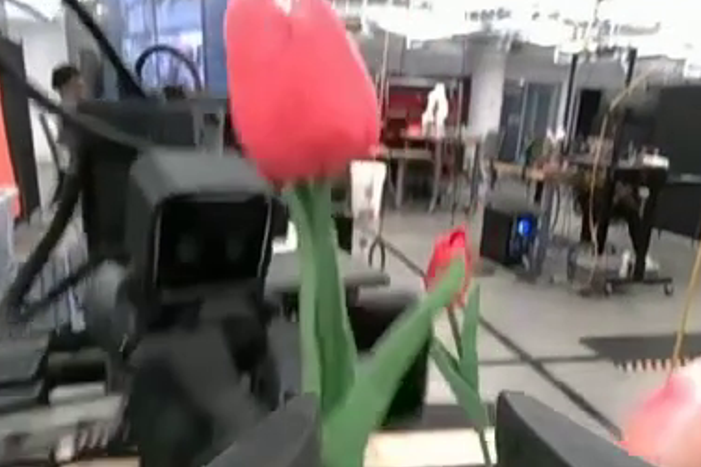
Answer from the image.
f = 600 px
[request] In gripper-forward terms, how far away is the pink tulip near 687,425 from the tips, in metres? Leave out the unit.
[reply] 0.067
[request] Horizontal alignment with the pink tulip near 687,425 requires moving which way, left or right?
[reply] right
